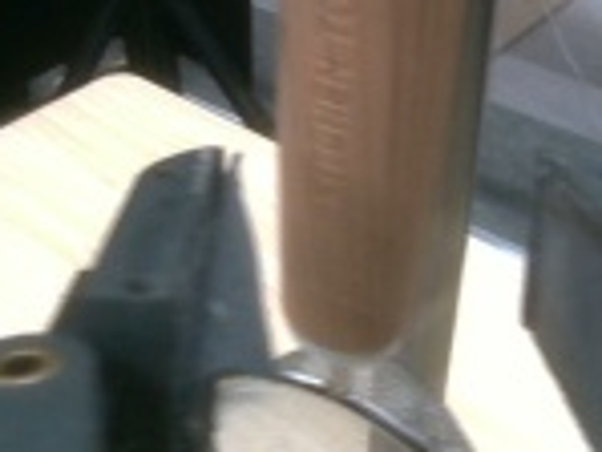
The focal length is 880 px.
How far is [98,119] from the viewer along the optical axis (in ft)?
2.282

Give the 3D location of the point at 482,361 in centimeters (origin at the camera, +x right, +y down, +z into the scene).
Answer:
(10.3, 7.5, 50.3)

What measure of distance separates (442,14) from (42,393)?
0.239 ft

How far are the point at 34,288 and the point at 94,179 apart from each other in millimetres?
115

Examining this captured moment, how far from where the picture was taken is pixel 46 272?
1.828 feet

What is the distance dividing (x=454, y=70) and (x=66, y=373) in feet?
0.225

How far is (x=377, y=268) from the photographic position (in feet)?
0.372

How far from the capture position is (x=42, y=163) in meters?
0.647

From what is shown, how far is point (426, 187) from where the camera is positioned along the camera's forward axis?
0.111m

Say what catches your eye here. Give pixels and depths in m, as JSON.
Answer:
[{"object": "handle", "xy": [381, 18], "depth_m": 0.110}]

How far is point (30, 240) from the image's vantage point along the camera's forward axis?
1.903ft

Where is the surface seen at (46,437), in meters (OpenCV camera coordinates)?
(-0.017, 0.014, 0.060)

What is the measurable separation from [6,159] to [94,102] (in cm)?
9.4

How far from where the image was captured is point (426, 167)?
10.8 cm

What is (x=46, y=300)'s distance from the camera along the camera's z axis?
538 mm
